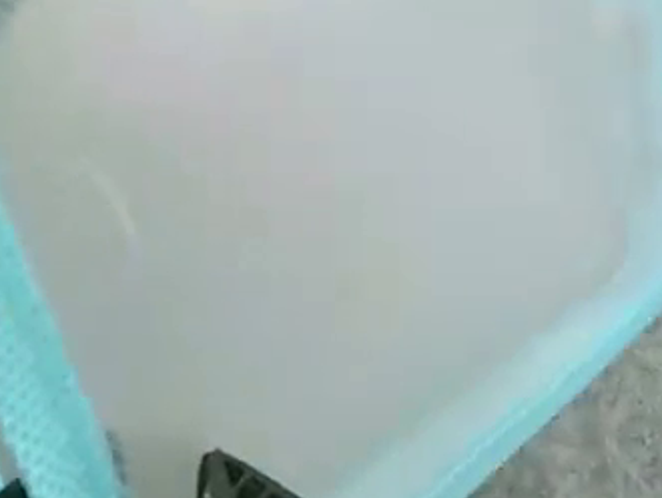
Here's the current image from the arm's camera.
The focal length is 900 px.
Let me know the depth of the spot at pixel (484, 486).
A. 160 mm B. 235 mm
B
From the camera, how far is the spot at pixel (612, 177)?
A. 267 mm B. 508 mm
A
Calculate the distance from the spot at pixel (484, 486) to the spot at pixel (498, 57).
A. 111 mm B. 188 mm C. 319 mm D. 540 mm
A
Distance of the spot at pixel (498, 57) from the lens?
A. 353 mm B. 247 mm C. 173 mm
B
